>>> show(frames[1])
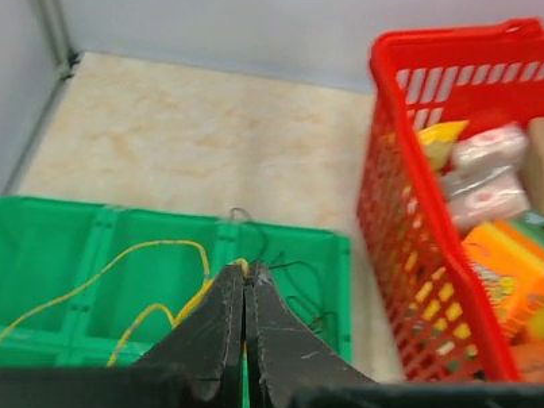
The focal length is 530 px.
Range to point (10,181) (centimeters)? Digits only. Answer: 66.2
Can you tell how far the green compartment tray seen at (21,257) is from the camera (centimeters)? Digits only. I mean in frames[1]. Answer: 55.7
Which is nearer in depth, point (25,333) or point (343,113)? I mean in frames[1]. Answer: point (25,333)
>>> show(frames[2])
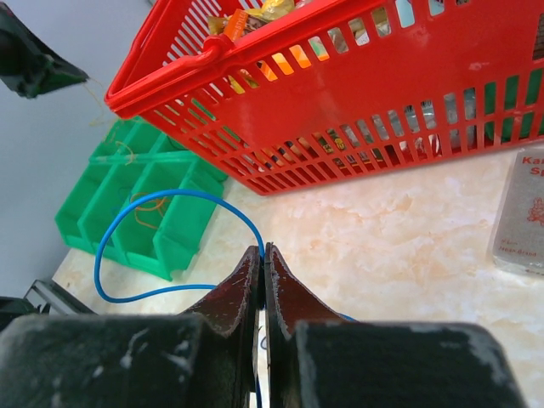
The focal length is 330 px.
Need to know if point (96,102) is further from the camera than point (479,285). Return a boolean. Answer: True
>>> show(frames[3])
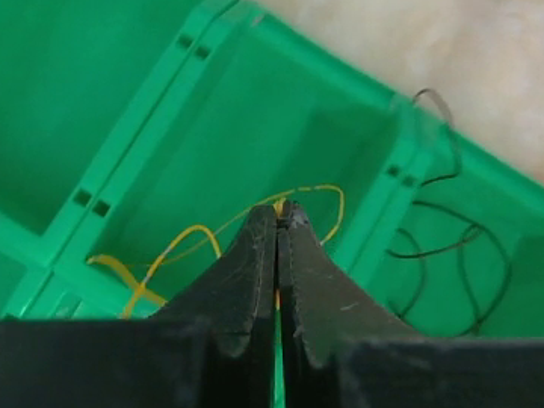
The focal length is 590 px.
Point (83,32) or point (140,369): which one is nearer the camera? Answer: point (140,369)
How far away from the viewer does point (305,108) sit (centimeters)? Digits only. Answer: 36.6
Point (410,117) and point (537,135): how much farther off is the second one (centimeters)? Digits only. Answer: 6.6
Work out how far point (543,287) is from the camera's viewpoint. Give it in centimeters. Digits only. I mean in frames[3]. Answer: 33.6
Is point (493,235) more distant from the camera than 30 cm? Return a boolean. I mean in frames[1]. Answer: True
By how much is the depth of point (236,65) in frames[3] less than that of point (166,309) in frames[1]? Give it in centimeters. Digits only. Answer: 18.1
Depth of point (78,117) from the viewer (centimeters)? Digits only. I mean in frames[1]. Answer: 68.3
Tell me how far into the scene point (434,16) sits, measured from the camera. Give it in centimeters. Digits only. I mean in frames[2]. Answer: 21.8
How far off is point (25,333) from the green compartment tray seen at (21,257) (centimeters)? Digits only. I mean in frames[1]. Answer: 14.3
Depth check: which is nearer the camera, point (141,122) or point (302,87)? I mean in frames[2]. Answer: point (302,87)
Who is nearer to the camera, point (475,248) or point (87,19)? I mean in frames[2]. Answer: point (475,248)
